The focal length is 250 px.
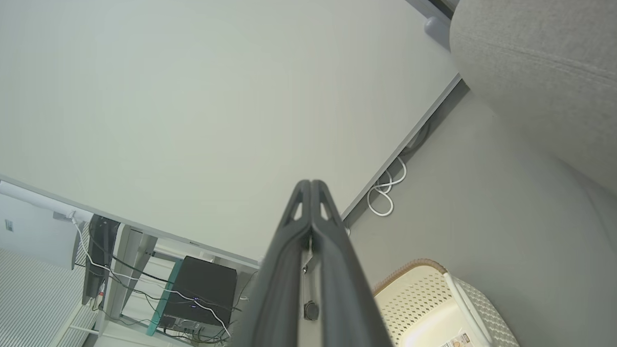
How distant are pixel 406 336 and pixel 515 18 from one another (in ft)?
2.01

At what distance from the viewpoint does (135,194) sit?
780 millimetres

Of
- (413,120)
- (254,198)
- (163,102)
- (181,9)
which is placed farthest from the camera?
(254,198)

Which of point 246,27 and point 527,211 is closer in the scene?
point 527,211

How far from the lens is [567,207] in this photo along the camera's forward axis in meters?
0.40

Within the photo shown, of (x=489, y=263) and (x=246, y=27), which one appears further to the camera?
(x=246, y=27)

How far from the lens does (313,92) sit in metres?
0.66

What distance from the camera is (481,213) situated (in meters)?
0.53

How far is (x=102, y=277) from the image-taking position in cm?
102.5

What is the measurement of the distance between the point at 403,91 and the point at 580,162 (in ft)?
1.58

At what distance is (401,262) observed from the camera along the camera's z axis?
672 millimetres

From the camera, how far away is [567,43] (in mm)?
176

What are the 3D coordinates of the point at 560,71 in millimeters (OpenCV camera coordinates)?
(200, -81, 185)

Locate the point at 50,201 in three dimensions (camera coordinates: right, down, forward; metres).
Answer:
(-0.868, 0.094, 0.814)

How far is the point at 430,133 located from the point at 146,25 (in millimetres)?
804

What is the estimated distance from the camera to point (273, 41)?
58.5cm

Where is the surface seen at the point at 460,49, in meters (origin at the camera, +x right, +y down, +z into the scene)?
(0.204, -0.167, 0.326)

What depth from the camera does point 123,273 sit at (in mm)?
1103

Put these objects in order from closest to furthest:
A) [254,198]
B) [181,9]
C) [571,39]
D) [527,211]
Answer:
1. [571,39]
2. [527,211]
3. [181,9]
4. [254,198]

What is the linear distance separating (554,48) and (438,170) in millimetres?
536

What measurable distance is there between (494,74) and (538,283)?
370 mm

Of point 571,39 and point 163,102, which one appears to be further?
point 163,102

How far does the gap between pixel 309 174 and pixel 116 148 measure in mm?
551
